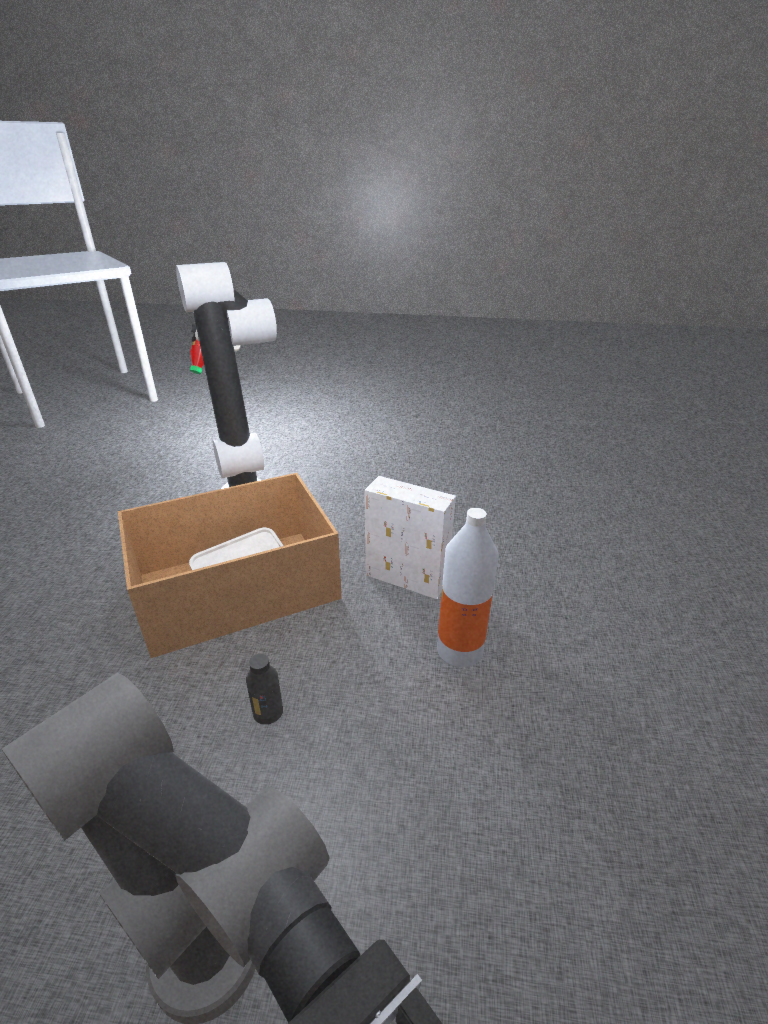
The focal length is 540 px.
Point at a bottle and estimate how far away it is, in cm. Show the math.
Position in the image: (264, 690)
Endpoints: (248, 692), (279, 685)
Apparent span = sqrt((279 - 248)**2 + (692 - 685)**2) = 32 px
Actual span ~ 4.9 cm
Depth = focal length * actual span / apparent span = 540 * 4.9 / 32 = 82.7 cm
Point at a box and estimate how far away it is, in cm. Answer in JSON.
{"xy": [407, 534], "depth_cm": 108.6}
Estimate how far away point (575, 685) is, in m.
0.960
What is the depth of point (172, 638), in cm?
100.2
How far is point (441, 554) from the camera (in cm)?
107.8
